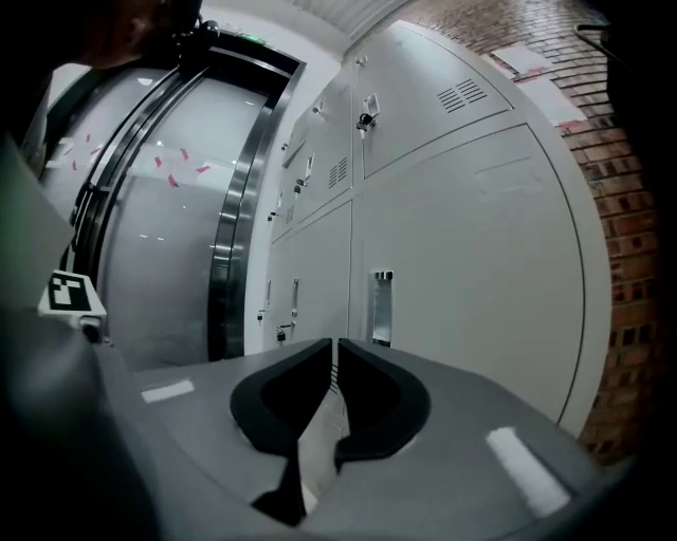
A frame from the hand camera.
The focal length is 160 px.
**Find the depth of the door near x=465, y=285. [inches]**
5.9 in

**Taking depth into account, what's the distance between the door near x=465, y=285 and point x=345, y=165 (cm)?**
36.6 cm

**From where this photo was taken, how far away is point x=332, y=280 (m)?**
0.332 m

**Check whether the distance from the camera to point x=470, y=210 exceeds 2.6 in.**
Yep

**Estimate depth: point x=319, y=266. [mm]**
377 mm

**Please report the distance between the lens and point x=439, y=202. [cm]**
18.1 cm

